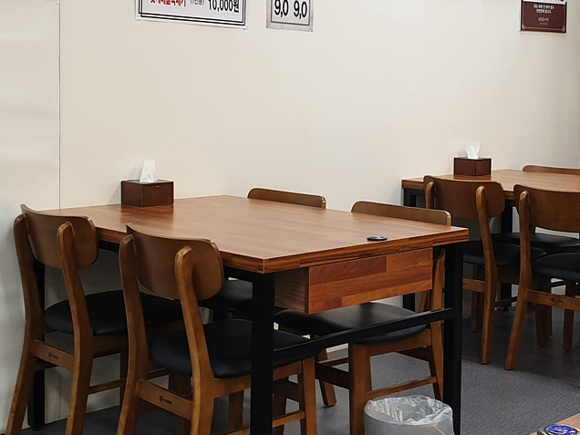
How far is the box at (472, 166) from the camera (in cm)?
480.4
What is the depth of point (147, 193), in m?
3.427
